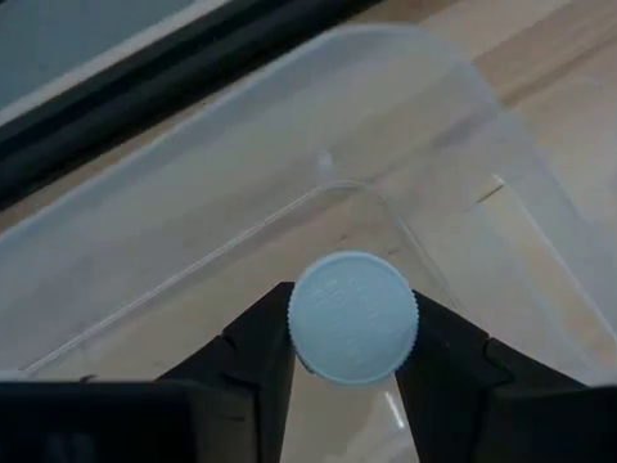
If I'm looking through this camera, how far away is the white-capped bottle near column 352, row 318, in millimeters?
85
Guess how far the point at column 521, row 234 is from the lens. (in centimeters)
15.8
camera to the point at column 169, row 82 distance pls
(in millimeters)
161
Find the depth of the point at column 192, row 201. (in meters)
0.166
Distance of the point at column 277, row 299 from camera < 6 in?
Yes
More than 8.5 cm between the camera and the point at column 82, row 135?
Yes
